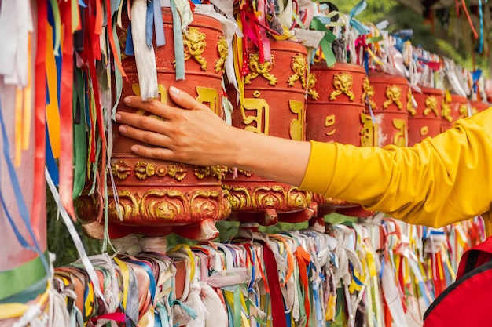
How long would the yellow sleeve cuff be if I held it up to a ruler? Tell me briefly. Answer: Looks like 0.09 meters.
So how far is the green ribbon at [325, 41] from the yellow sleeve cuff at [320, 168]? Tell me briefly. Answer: Around 0.54 meters.
